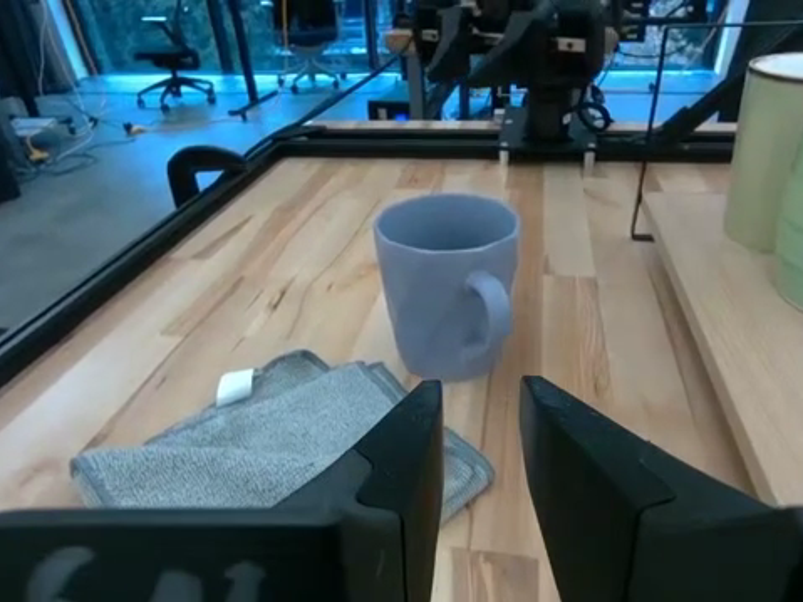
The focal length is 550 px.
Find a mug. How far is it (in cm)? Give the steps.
Location: (446, 235)
Opposite edges: (446, 195), (446, 378)
Size in the image = 378 - 195 = 183 px
Real size ≈ 12.2 cm
Distance from the camera = focal length × real size / size in the image = 550 × 12.2 / 183 = 36.7 cm
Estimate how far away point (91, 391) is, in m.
0.361
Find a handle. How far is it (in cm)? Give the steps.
Location: (483, 284)
Opposite edges: (488, 350), (490, 274)
Size in the image = √((490 - 488)² + (350 - 274)²) = 76 px
Real size ≈ 4.4 cm
Distance from the camera = focal length × real size / size in the image = 550 × 4.4 / 76 = 31.8 cm
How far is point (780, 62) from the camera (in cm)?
35.9
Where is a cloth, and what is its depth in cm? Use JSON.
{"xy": [245, 451], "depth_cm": 27.7}
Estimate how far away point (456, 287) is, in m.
0.304
